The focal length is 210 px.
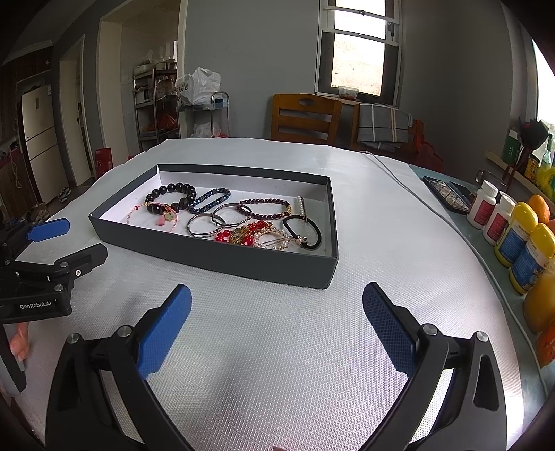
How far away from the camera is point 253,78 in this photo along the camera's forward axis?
1.086 meters

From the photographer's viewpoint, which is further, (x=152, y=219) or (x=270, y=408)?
(x=152, y=219)

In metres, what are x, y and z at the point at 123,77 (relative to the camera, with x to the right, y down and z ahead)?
(-1.685, -1.672, 1.459)

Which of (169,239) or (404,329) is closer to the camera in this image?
(404,329)

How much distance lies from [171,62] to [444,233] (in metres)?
2.925

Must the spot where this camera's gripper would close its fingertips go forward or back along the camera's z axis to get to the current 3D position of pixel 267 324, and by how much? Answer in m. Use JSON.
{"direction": "forward", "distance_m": 0.030}

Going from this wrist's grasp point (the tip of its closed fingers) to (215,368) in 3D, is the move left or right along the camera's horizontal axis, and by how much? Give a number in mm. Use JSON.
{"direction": "left", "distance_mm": 44}

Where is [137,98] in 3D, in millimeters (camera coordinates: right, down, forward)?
(-1610, -1515, 1772)

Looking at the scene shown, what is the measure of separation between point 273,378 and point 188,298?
0.085 meters

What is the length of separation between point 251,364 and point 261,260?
8.5cm

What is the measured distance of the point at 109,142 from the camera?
65.19 inches

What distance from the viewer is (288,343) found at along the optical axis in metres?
0.146

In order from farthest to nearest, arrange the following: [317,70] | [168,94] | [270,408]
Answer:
1. [168,94]
2. [317,70]
3. [270,408]

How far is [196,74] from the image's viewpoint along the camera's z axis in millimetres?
915

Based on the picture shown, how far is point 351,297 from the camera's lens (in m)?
0.182

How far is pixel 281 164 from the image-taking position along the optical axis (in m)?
0.443

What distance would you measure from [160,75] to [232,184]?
249.6 centimetres

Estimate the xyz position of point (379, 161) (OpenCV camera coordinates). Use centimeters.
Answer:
(27.2, -17.2, 48.9)

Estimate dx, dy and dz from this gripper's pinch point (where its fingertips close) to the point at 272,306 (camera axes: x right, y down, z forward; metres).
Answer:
(-0.003, 0.031, 0.044)

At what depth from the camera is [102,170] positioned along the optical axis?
1.659m

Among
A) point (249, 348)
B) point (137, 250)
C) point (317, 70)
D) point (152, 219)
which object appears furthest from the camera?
point (317, 70)

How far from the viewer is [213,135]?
3.768 ft

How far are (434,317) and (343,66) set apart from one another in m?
1.443

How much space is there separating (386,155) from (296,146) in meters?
0.764

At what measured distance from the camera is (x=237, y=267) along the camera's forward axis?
0.189 metres

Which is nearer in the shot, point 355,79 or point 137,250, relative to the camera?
point 137,250

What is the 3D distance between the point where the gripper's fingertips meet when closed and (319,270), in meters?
0.057
